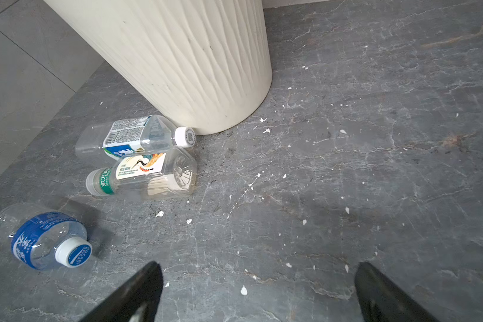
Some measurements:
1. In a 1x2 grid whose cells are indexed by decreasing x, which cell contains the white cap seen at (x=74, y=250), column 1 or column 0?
Column 1.
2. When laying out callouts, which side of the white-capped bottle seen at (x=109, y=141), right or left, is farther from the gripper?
Left.
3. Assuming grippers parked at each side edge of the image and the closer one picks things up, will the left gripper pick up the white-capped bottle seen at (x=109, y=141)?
Yes.
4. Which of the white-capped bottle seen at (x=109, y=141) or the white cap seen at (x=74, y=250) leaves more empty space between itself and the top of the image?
The white cap.
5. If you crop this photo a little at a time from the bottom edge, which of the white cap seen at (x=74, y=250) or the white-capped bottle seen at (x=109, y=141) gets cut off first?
The white cap.
